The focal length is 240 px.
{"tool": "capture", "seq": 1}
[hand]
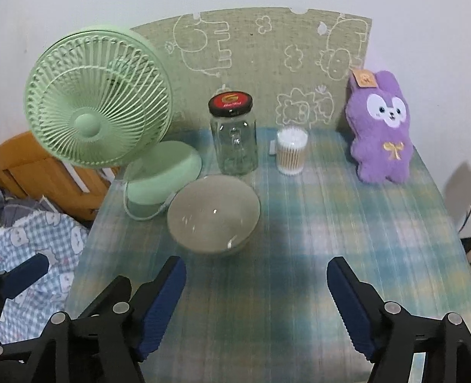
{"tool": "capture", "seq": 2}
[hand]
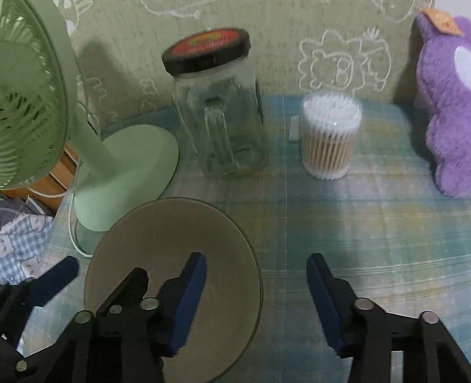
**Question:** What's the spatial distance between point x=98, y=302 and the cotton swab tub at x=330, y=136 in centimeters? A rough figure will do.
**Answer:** roughly 22cm

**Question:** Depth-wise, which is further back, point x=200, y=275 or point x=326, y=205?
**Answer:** point x=326, y=205

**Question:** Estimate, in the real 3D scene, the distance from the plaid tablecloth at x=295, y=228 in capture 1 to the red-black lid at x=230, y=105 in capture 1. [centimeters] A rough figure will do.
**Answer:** roughly 22cm

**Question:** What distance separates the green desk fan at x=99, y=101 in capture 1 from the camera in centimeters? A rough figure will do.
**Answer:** roughly 22cm

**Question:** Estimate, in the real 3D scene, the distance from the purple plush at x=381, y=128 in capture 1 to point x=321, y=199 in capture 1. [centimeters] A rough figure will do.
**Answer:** roughly 17cm

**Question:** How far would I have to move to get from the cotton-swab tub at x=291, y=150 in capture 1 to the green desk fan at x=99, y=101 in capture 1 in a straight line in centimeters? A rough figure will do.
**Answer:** roughly 30cm

